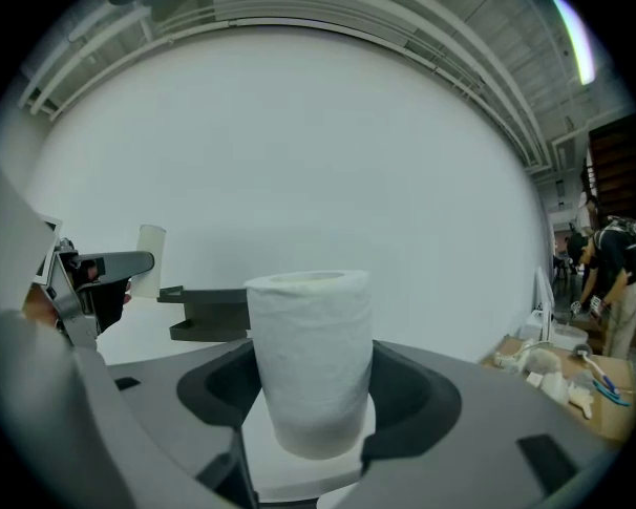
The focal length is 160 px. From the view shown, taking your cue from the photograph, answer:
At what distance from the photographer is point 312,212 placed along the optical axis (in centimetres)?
35.3

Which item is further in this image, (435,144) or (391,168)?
(435,144)

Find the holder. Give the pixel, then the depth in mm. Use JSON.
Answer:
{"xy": [212, 312], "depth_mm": 282}

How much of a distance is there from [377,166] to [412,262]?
0.292 meters

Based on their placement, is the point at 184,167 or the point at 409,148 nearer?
the point at 184,167

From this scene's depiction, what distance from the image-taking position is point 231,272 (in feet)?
1.000

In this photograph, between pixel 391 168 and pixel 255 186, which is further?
pixel 391 168

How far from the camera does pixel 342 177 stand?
1.240 ft

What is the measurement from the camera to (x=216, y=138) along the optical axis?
32.3 cm

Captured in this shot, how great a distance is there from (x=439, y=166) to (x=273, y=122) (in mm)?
597

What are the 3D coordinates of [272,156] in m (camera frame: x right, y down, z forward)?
(-0.112, -0.240, 0.347)

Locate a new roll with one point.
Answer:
(308,359)

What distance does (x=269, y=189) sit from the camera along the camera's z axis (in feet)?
1.109

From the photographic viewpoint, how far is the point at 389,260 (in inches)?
15.02

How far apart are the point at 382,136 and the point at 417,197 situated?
0.749 ft

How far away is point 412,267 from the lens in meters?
0.396

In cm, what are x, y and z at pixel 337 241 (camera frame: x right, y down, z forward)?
(4.4, -2.9, 35.7)

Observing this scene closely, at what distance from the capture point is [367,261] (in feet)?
1.208

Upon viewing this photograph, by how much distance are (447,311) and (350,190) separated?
0.491 m
